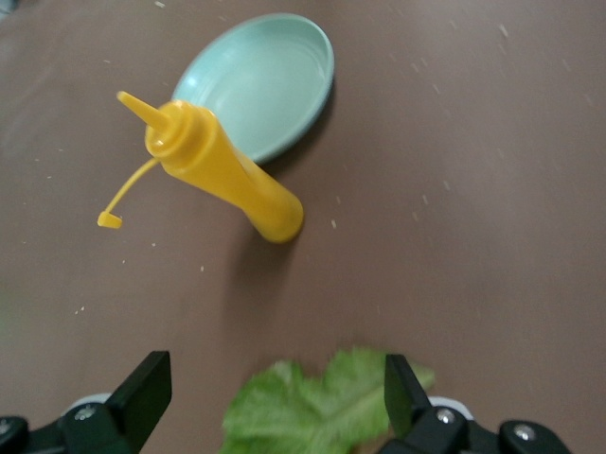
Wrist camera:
In the gripper frame, the mint-green plate @ 263,76's up/down displacement from the approach line is 0.20 m up.
Ignoring sideways offset, the yellow squeeze bottle @ 186,137 is ahead of the fingertips along the tool axis by 0.05 m.
Along where the gripper points, the separation between its tips and the mint-green plate @ 263,76 is 0.27 m.
To be in line with the yellow squeeze bottle @ 186,137, the fingertips should slide 0.05 m left.
Compared with the jaws, the mint-green plate @ 263,76 is off to the left.
